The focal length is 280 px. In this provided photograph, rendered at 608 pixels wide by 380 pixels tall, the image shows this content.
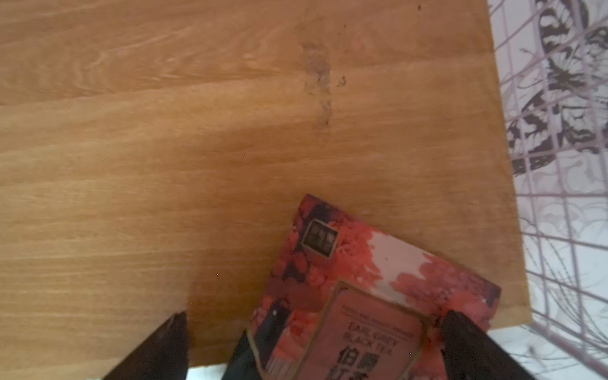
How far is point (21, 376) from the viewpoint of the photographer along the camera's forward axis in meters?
0.102

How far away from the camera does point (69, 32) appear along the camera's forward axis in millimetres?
105

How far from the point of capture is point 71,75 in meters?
0.103

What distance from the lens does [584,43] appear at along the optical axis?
112 millimetres

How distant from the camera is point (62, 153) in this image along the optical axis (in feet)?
0.333

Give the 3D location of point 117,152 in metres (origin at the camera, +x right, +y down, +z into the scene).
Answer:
(-0.065, -0.013, 0.101)

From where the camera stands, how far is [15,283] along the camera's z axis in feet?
0.329

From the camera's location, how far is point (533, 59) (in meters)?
0.113

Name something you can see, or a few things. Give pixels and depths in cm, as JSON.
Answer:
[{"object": "bottom board", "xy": [183, 122], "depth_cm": 10.1}]

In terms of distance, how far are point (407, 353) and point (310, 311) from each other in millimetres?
34

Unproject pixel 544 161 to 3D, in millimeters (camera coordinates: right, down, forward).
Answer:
(101, -11, 112)

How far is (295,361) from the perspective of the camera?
0.303 ft

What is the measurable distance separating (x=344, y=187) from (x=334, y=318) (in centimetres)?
4.0

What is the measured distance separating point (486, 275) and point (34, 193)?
15.9cm
